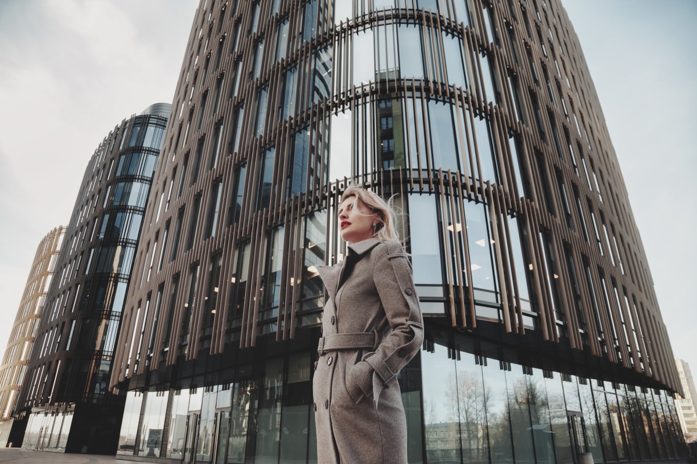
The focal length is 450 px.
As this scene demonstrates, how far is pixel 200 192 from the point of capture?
19.3 m

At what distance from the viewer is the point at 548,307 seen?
12531 mm

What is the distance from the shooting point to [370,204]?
268cm

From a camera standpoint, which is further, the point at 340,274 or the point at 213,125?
the point at 213,125

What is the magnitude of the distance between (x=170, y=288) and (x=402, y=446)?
17486 mm

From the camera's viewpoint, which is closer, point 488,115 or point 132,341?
point 488,115

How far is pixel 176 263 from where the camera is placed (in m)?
18.2

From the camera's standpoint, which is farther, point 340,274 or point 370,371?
point 340,274

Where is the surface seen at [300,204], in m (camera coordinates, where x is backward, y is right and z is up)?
(-14.09, -1.50, 0.85)

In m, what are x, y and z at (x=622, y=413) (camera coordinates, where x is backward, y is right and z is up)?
(-19.41, 11.79, -7.80)

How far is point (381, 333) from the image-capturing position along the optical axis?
2363mm

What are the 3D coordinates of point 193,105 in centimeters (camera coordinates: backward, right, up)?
(-2423, -835, 677)

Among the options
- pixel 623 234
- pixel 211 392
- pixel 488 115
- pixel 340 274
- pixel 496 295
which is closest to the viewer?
pixel 340 274

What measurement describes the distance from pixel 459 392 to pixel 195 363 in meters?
9.57

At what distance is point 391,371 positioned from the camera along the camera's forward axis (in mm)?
2031

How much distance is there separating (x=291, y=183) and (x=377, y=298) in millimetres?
13000

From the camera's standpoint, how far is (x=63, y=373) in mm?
33250

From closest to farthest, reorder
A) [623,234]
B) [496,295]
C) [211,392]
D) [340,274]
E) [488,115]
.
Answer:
[340,274]
[496,295]
[488,115]
[211,392]
[623,234]

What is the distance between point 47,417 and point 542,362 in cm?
3805

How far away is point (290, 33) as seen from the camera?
18547 mm

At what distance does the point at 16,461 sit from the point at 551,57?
98.6 ft

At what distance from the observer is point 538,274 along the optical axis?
12953 mm

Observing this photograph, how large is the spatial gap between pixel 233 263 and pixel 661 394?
23029mm
